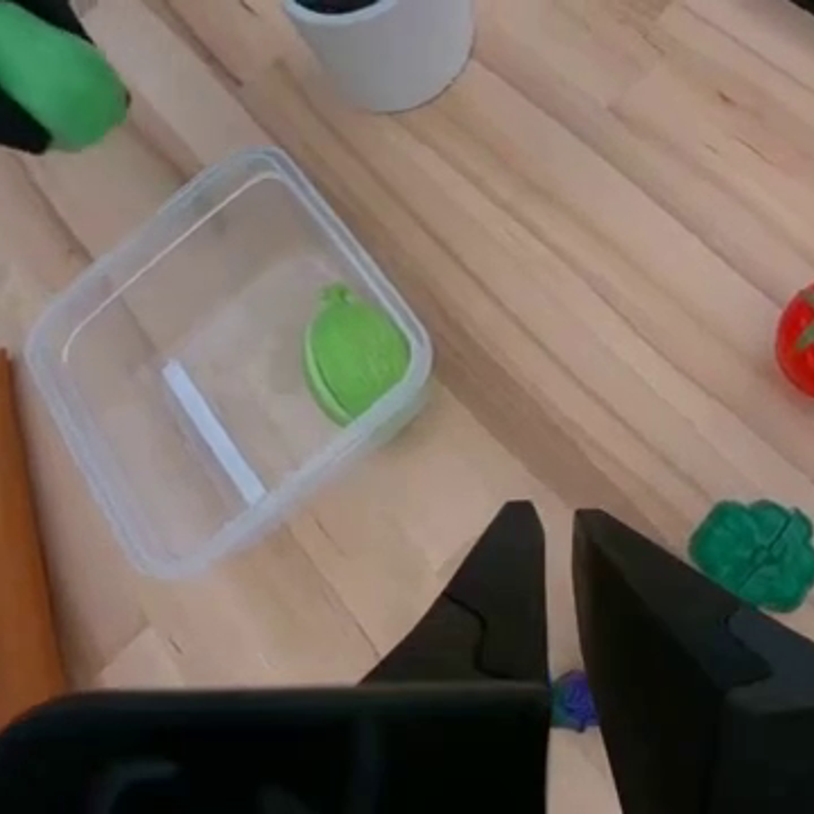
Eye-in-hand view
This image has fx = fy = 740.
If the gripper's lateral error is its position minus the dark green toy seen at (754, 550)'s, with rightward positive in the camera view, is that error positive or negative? Negative
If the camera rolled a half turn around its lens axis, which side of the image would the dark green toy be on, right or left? Left
